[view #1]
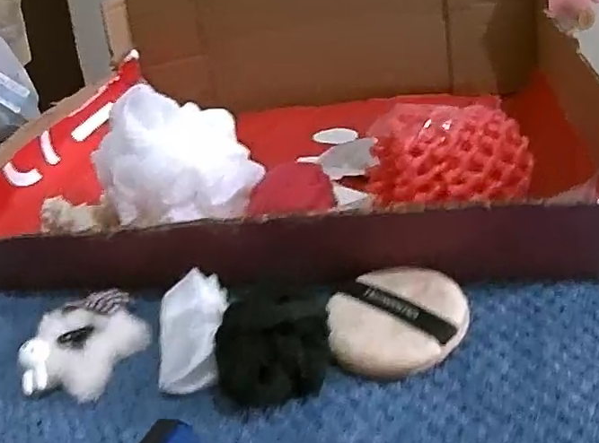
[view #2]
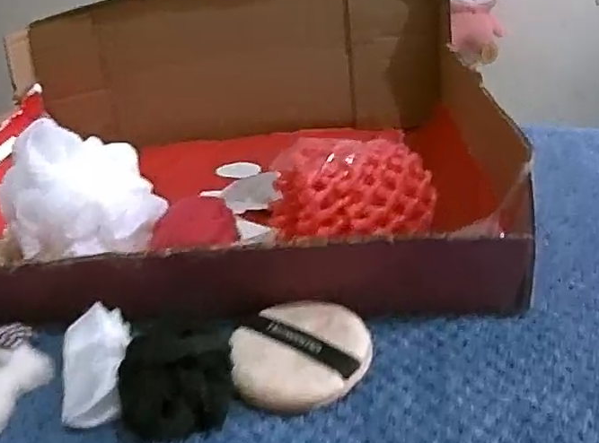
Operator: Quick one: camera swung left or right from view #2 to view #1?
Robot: left
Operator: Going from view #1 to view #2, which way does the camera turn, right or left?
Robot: right
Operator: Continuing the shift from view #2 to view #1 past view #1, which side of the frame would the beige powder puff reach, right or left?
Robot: right
